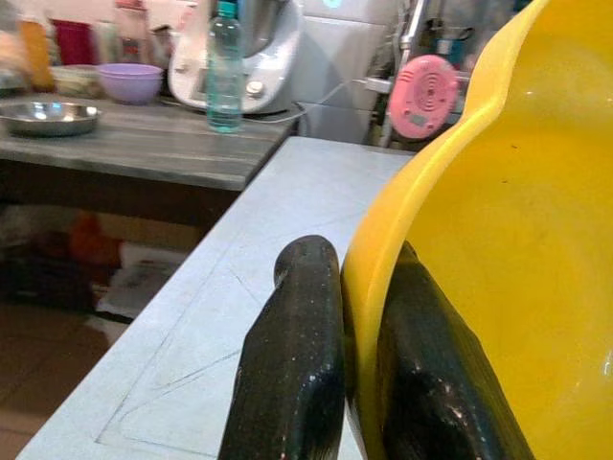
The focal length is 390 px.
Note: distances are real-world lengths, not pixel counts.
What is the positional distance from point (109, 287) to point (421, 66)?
2.958ft

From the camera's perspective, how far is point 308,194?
530mm

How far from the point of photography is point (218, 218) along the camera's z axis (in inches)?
22.73

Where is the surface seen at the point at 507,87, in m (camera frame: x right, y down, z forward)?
(0.036, -0.025, 0.070)

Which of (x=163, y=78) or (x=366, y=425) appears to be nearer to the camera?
(x=366, y=425)

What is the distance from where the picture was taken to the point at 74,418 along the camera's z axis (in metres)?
0.195

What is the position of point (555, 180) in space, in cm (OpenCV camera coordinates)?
(8.3, -1.5, 13.0)

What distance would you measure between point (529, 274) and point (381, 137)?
2.413 feet

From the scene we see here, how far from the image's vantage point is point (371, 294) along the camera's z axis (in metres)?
0.063

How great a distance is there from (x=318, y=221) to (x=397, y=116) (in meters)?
0.388

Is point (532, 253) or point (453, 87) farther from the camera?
point (453, 87)

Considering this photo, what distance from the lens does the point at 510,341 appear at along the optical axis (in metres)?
0.130

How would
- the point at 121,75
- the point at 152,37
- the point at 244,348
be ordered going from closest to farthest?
the point at 244,348, the point at 121,75, the point at 152,37

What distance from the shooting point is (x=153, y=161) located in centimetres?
56.8

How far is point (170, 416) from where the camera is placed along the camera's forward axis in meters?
0.202

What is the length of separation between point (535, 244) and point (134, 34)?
1107 mm

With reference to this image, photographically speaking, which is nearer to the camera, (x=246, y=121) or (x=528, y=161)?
(x=528, y=161)

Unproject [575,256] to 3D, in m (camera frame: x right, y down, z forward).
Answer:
(0.092, 0.011, 0.133)

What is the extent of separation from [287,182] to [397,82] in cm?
33.1

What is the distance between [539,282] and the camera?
0.131 metres

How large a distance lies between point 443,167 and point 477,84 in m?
0.027

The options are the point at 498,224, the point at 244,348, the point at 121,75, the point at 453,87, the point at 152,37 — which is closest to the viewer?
the point at 244,348

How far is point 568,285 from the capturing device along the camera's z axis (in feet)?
0.437
